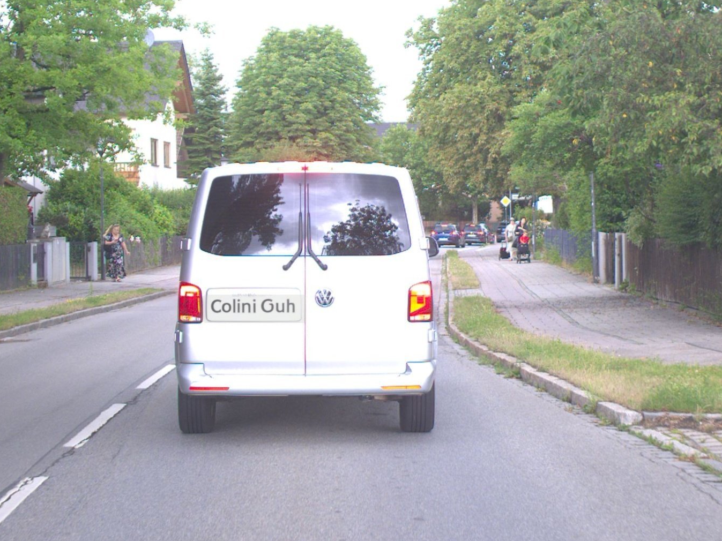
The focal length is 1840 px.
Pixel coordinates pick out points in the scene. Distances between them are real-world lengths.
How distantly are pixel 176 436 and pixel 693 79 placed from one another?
34.8ft

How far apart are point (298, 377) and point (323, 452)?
58 cm

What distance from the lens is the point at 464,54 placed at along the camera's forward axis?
241ft

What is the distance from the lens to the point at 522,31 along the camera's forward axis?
71.2 meters

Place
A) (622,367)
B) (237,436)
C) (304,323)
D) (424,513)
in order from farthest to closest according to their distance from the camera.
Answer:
(622,367), (237,436), (304,323), (424,513)

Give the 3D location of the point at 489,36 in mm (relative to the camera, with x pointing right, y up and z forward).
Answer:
(5122, 9305, 73382)

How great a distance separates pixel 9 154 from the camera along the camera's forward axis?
131 feet

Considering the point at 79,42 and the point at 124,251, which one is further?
the point at 124,251

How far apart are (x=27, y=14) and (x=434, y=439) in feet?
111

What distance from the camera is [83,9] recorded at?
41.9m

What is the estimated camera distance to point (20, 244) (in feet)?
134

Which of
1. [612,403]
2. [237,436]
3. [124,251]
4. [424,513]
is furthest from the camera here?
[124,251]

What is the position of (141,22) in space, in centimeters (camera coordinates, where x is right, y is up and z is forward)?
(-507, 571, 4254)

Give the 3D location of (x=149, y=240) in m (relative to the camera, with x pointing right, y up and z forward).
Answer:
(-6.58, 0.94, 57.16)

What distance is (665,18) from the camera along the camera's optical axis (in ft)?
70.5

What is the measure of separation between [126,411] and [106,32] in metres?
26.7

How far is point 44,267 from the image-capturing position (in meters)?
42.8

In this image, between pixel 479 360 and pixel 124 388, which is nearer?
pixel 124 388

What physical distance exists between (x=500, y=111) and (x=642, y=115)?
49908 millimetres

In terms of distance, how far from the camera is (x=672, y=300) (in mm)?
30668

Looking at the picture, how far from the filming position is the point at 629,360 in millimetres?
17972

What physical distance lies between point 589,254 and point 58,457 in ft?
128

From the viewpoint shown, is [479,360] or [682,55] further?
[682,55]
